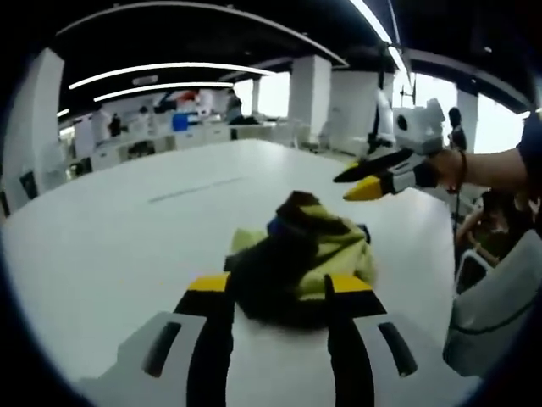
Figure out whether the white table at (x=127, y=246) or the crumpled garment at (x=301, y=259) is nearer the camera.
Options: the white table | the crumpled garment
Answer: the crumpled garment
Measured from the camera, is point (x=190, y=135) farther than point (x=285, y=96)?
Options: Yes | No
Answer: No
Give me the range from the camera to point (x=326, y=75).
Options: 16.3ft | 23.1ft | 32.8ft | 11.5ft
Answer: 11.5ft
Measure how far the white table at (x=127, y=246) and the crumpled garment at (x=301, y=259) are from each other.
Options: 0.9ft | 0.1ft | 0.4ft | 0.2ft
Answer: 0.9ft
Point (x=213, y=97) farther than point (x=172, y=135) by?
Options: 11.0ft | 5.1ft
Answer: 11.0ft
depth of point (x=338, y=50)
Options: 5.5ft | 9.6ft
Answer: 9.6ft
